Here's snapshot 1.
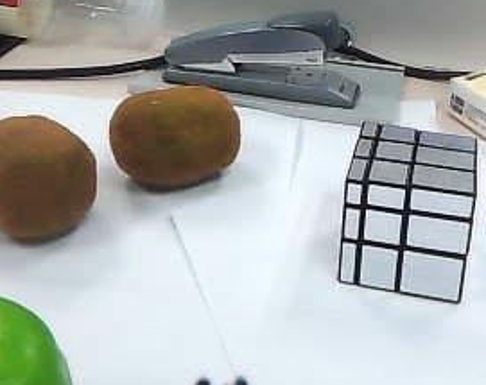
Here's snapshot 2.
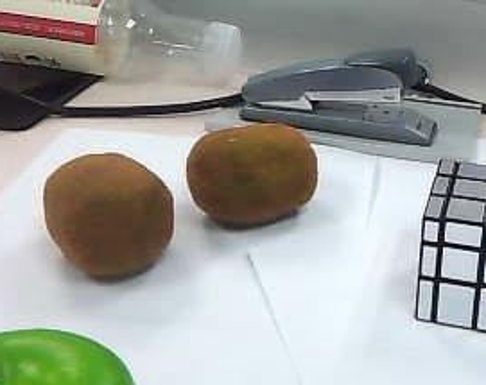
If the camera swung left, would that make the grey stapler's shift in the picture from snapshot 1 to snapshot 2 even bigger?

yes

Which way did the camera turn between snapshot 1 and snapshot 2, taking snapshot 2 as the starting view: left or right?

right

